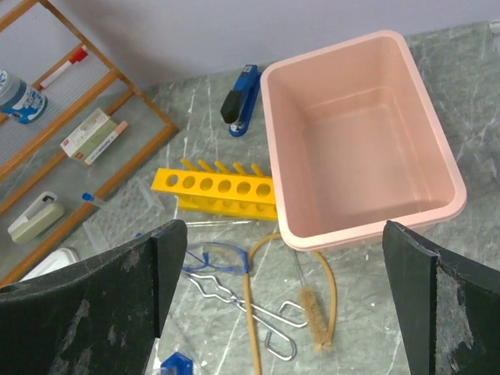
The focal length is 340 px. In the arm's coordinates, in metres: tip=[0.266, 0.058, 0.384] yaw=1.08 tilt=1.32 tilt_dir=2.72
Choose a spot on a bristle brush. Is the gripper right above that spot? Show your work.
Bristle brush: pixel (317, 316)
Spot straight below the gripper: (357, 308)
Gap right in the image ≈ -0.055 m
Gap up in the image ≈ -0.011 m
Image right, in the arm's axes = (cos(yaw), sin(yaw)) = (cos(1.08), sin(1.08)) = (0.471, 0.882)
Image up, in the arm's axes = (-sin(yaw), cos(yaw)) = (-0.882, 0.471)
Move = gap right × image right + gap up × image up = -0.055 × (0.471, 0.882) + (-0.011) × (-0.882, 0.471) = (-0.016, -0.054) m
New position = tip + move = (0.266, 0.058) + (-0.016, -0.054) = (0.250, 0.004) m
Distance to move = √((-0.016)² + (-0.054)²) = 0.056 m
Lined up (within 0.02 m)? 0.056 ≥ 0.02, so no
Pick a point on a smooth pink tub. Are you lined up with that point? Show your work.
Smooth pink tub: pixel (436, 148)
Spot straight below the gripper: (357, 308)
Gap right in the image ≈ 0.117 m
Gap up in the image ≈ 0.166 m
Image right, in the arm's axes = (cos(yaw), sin(yaw)) = (cos(1.08), sin(1.08)) = (0.471, 0.882)
Image up, in the arm's axes = (-sin(yaw), cos(yaw)) = (-0.882, 0.471)
Move = gap right × image right + gap up × image up = 0.117 × (0.471, 0.882) + 0.166 × (-0.882, 0.471) = (-0.091, 0.181) m
New position = tip + move = (0.266, 0.058) + (-0.091, 0.181) = (0.175, 0.239) m
Distance to move = √((-0.091)² + 0.181²) = 0.203 m
Lined up (within 0.02 m)? 0.203 ≥ 0.02, so no
